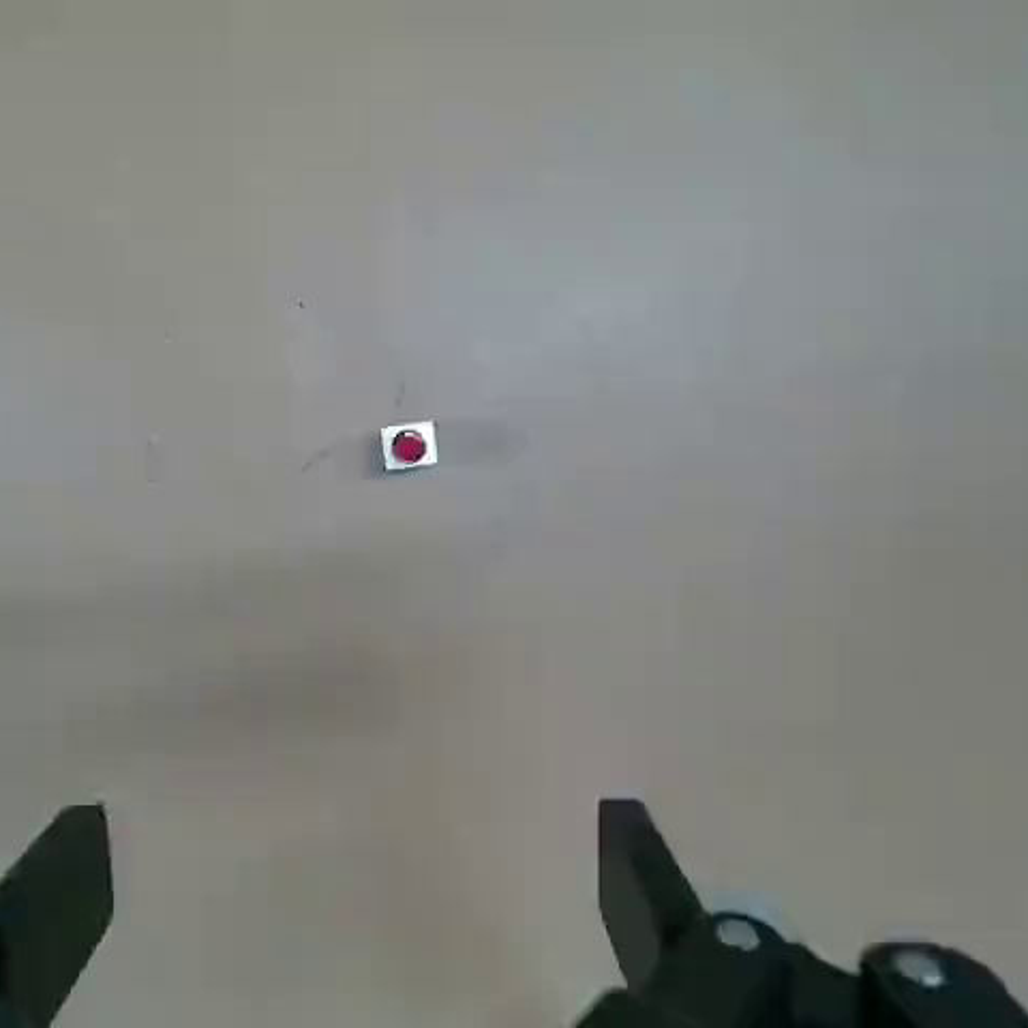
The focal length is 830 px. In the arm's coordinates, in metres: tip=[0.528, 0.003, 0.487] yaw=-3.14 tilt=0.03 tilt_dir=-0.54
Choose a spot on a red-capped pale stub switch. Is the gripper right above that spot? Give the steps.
Red-capped pale stub switch: pixel (407, 444)
Spot straight below the gripper: (417, 527)
Error right in the image ≈ -0.005 m
Error up in the image ≈ 0.064 m
Image right, in the arm's axes = (cos(yaw), sin(yaw)) = (cos(-3.14), sin(-3.14)) = (-1.000, -0.002)
Image up, in the arm's axes = (-sin(yaw), cos(yaw)) = (0.002, -1.000)
Move = error right × image right + error up × image up = -0.005 × (-1.000, -0.002) + 0.064 × (0.002, -1.000) = (0.005, -0.064) m
New position = tip + move = (0.528, 0.003) + (0.005, -0.064) = (0.533, -0.061) m
Distance to move = √(0.005² + (-0.064)²) = 0.064 m
Lined up (within 0.02 m)? 0.064 ≥ 0.02, so no
